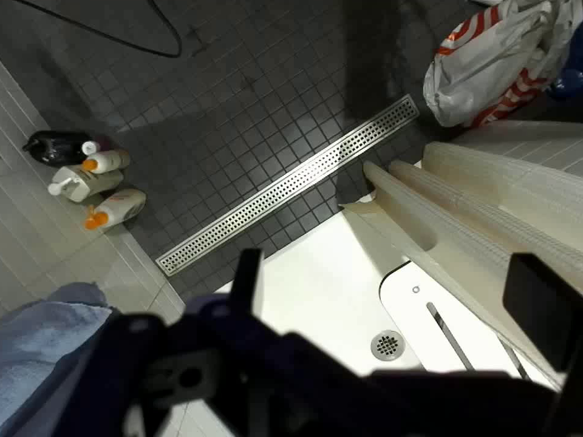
1. Tell me how far into the scene the spot at <582, 222> sits, measured from the camera.
A. 57.9 cm
B. 32.5 cm
A.
2. Which has more distance from the camera: the spot at <115, 327> or the spot at <448, 248>?
A. the spot at <448, 248>
B. the spot at <115, 327>
A.
3. Which one's nearer, the spot at <441, 164> or the spot at <276, 308>?
A. the spot at <276, 308>
B. the spot at <441, 164>
B.
4. the depth at the spot at <36, 375>?
A. 58.7 cm
B. 110.6 cm
A.
5. Say the depth of the spot at <435, 143>.
A. 284.1 cm
B. 61.5 cm
C. 28.6 cm
D. 132.2 cm
D.
